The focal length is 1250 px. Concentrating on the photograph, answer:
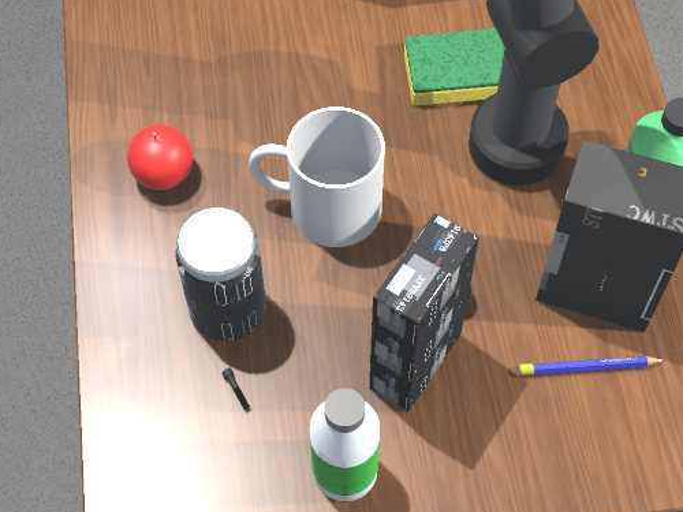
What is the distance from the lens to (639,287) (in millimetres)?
1033

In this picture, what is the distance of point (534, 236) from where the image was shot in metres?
1.141

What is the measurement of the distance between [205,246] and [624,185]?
1.085 ft

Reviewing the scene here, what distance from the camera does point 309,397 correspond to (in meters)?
1.064

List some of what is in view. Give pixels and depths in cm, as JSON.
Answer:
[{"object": "pencil", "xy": [586, 365], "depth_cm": 106.8}, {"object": "mug", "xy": [335, 161], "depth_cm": 115.9}, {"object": "jar", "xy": [221, 273], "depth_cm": 98.5}, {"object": "sponge", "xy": [454, 66], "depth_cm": 120.2}]

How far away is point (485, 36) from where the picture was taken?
4.002 ft

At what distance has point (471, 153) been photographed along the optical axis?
117.3 centimetres

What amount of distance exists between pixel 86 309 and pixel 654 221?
493 mm

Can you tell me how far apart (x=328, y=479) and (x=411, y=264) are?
7.40 inches

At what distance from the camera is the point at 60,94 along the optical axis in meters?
2.294

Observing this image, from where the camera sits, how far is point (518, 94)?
1079 millimetres

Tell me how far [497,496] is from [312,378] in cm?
18.4

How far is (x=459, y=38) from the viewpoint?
121.8cm

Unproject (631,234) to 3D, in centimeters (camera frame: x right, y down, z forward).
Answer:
(22.4, -1.7, 97.1)

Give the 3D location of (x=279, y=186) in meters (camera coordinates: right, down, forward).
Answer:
(-0.056, -0.063, 1.135)
